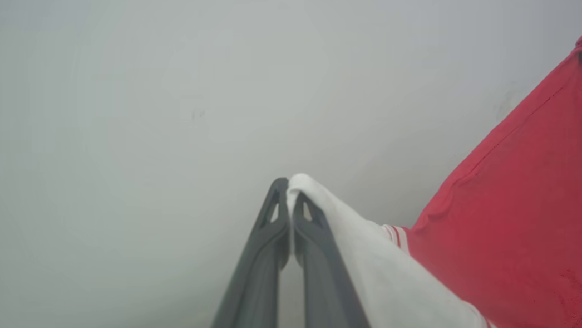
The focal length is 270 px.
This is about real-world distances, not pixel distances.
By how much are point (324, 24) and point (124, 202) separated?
0.465 m

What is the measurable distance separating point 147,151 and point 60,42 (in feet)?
0.635

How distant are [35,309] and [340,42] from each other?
2.427 feet

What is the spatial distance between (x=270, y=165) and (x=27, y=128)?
37.9 centimetres

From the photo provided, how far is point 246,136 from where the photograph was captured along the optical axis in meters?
0.491

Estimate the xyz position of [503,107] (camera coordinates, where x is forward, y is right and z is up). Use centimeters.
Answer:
(61.8, 51.4, 13.8)

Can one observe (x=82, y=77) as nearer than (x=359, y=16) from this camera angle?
Yes

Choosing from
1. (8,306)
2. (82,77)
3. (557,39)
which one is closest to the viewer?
(82,77)

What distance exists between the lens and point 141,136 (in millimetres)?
451

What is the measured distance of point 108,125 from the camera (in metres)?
0.435

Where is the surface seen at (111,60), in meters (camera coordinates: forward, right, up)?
(0.413, -0.271, 0.157)

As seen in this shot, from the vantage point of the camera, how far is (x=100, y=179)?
0.453 meters

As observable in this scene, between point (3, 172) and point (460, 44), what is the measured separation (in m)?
0.857

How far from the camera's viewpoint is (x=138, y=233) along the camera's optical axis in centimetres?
49.2

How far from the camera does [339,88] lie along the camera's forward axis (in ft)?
1.673

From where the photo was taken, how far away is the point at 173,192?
0.488 m

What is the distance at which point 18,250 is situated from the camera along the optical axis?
453 millimetres

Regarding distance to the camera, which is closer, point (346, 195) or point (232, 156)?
point (232, 156)

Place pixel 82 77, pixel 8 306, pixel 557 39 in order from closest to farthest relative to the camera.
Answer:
pixel 82 77, pixel 8 306, pixel 557 39

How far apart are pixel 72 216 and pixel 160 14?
36.0cm

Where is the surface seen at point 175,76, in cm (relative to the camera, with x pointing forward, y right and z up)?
(44.0, -18.4, 14.1)

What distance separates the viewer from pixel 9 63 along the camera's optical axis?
383 mm

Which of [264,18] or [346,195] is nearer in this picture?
[264,18]
